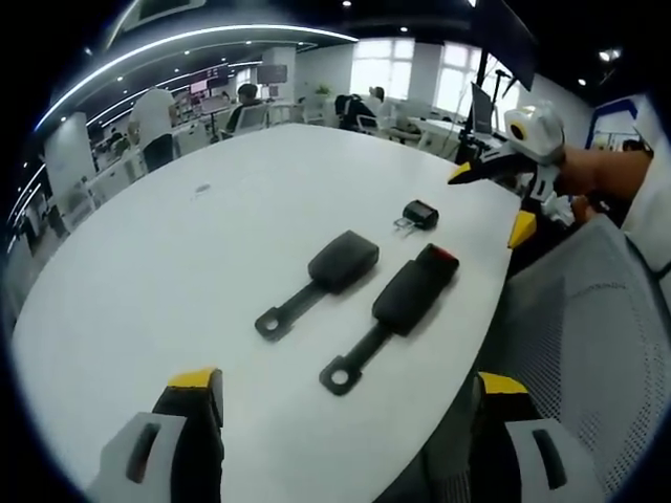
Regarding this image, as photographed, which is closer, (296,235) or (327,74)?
(296,235)

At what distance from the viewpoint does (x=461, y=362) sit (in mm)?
185

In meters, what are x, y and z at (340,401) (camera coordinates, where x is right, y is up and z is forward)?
(-0.002, -0.110, 0.154)

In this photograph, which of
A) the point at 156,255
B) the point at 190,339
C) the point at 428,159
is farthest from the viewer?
the point at 428,159

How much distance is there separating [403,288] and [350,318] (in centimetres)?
5.9

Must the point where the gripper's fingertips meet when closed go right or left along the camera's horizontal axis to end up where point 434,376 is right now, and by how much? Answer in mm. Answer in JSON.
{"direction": "right", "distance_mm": 81}

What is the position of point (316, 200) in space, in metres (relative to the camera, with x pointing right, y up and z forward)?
(-0.046, 0.108, 0.365)

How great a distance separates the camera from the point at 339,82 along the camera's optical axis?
2948 millimetres

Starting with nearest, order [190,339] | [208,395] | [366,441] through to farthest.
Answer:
[208,395] → [366,441] → [190,339]

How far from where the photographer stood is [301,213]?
1.101ft

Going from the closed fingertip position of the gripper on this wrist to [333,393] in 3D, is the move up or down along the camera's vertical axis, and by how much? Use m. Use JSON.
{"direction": "down", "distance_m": 0.046}

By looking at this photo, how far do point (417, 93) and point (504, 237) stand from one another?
3709mm

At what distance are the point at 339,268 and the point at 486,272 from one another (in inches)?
8.67

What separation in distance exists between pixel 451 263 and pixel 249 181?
39.8 centimetres

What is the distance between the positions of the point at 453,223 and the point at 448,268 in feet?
0.51

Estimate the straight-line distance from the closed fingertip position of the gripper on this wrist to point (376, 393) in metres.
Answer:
0.07

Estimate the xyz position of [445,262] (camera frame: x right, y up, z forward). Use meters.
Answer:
(0.121, 0.002, 0.245)

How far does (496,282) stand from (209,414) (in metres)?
0.34

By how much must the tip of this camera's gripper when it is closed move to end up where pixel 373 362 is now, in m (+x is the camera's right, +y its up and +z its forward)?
(0.023, -0.028, 0.067)

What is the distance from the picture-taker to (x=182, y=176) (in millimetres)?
439

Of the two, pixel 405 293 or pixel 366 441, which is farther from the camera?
pixel 405 293

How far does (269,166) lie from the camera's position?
47.0 cm

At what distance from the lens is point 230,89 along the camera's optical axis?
2.02 m

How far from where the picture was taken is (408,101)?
9.277 ft

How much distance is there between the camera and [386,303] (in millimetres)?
206

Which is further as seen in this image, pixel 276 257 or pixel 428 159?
pixel 428 159

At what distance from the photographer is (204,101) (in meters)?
1.62
